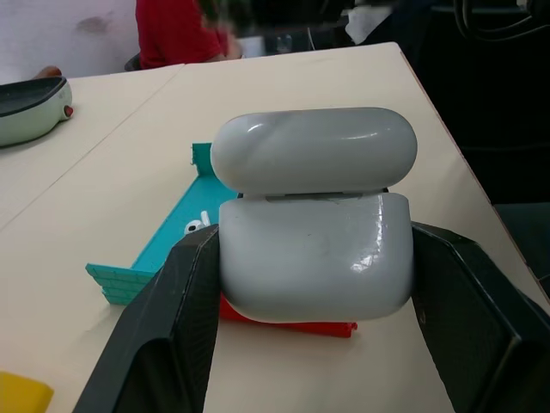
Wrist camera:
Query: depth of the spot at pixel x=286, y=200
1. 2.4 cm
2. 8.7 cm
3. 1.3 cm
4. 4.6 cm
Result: 2
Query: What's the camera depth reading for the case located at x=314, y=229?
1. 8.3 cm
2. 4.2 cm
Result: 1
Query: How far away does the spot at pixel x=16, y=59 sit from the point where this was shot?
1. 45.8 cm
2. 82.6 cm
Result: 2
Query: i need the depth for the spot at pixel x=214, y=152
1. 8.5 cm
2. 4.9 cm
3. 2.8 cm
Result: 1
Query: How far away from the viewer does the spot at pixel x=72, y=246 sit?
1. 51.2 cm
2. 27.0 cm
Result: 2
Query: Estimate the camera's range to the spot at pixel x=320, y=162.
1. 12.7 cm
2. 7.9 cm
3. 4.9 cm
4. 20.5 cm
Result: 2
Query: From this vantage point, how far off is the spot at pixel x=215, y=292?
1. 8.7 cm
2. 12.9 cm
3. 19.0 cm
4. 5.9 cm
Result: 1
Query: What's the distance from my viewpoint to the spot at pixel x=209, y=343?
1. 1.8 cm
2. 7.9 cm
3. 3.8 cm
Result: 2
